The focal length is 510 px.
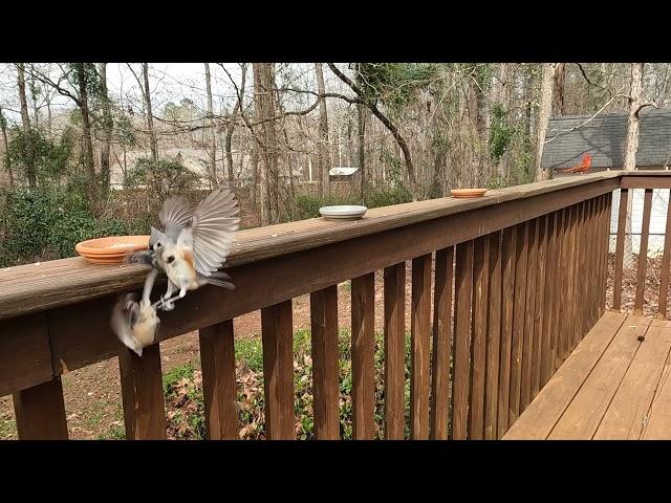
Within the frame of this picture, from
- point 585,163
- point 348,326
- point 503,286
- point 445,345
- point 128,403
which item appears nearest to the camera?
point 128,403

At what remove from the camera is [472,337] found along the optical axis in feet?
5.83

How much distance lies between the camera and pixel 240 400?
122 inches

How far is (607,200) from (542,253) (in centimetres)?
148

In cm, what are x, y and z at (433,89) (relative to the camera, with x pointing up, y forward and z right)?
(353, 1122, 214)

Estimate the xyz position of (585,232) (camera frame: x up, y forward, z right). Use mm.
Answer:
(111, 2938, 1427)

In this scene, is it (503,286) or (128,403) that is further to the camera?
(503,286)

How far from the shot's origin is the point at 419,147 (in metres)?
11.7

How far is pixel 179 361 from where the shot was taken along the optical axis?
5055 mm

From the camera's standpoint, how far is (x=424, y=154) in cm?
1181

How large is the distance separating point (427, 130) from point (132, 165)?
6294mm

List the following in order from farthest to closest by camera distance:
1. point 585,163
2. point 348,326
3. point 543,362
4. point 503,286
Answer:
point 585,163 > point 348,326 > point 543,362 > point 503,286

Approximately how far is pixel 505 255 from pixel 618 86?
18.8 metres

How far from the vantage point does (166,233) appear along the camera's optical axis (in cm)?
70

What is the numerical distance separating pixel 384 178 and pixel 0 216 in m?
7.82

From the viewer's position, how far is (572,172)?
1010cm

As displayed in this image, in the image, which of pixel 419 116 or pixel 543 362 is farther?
pixel 419 116

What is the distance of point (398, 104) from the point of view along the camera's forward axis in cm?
1091

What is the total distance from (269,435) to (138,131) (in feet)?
25.0

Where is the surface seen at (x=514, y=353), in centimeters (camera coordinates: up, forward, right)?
(-41, 206, 71)

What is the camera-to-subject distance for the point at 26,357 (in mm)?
599

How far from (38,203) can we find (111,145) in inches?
71.5

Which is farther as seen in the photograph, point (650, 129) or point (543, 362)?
point (650, 129)
